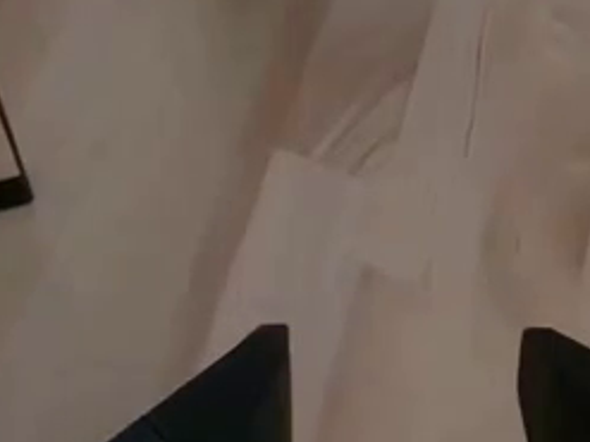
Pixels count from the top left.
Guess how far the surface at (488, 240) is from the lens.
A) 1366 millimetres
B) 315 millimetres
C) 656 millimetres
B)
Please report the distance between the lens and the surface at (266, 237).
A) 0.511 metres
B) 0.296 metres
B)
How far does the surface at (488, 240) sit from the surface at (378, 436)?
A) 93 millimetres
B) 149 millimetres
A)
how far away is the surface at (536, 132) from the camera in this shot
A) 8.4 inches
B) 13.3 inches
B)
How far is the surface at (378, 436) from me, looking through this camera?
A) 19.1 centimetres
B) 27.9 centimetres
B)
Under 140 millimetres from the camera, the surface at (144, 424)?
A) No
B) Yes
B)
